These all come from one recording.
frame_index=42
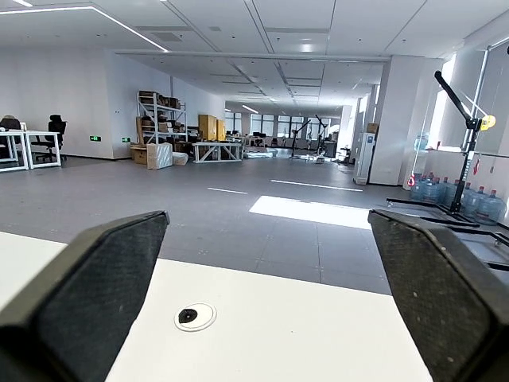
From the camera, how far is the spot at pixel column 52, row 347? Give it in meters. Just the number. 0.046
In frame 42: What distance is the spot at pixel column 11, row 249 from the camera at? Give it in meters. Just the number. 0.503
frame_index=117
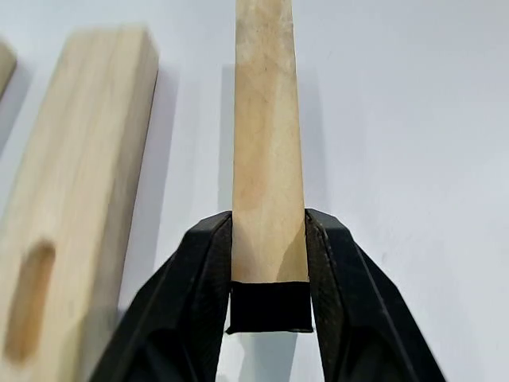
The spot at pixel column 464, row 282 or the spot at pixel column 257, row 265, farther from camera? spot at pixel column 464, row 282
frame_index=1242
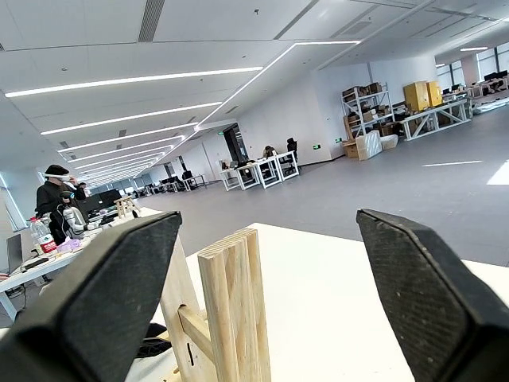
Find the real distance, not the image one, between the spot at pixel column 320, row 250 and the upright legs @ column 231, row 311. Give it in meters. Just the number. 0.478
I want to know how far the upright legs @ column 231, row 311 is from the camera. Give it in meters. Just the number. 0.161
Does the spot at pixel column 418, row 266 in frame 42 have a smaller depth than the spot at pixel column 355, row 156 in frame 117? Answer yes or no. yes
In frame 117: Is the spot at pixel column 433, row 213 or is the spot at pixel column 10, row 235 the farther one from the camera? spot at pixel column 433, row 213
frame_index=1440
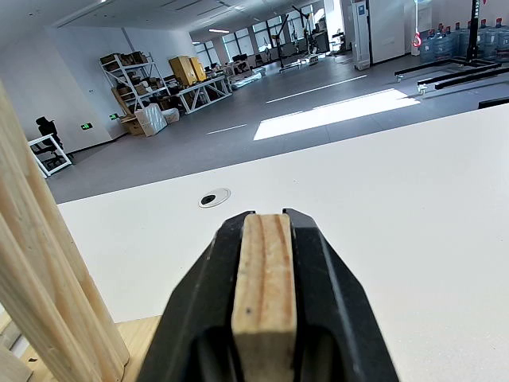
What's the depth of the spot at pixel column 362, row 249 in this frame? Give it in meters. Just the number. 0.239
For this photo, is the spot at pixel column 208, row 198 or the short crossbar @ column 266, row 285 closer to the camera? short crossbar @ column 266, row 285
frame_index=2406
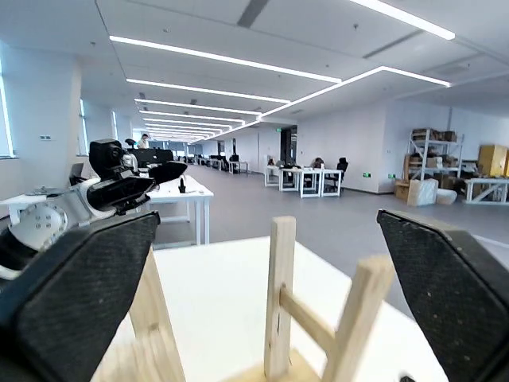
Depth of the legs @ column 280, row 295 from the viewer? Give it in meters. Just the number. 0.292
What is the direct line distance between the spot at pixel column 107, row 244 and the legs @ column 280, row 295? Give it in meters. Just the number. 0.252
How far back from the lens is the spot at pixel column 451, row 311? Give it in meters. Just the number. 0.061
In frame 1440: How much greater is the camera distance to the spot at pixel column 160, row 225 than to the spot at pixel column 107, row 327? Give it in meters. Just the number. 0.229
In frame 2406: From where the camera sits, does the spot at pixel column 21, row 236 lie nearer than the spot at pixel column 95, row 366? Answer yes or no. no
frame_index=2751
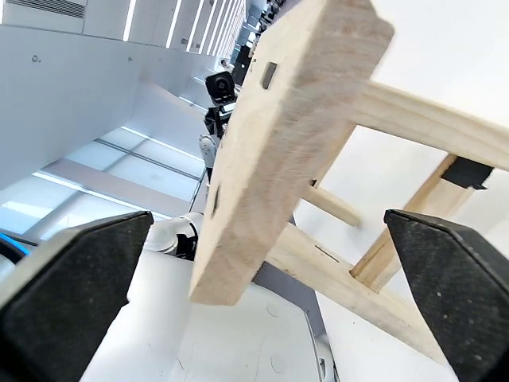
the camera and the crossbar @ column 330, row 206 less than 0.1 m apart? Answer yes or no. no
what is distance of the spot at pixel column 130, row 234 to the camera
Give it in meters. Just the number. 0.085
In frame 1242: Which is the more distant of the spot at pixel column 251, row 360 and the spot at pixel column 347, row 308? spot at pixel column 347, row 308
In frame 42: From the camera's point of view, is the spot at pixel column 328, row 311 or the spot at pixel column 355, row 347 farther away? spot at pixel column 328, row 311
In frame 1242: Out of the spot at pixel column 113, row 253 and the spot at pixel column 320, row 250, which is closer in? spot at pixel column 113, row 253
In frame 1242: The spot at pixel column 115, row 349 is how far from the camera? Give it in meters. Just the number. 0.062
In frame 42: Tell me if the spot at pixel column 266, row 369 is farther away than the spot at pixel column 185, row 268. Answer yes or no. no
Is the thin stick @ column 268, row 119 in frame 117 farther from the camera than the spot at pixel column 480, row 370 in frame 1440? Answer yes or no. no
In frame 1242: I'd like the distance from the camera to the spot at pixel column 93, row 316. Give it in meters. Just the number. 0.056
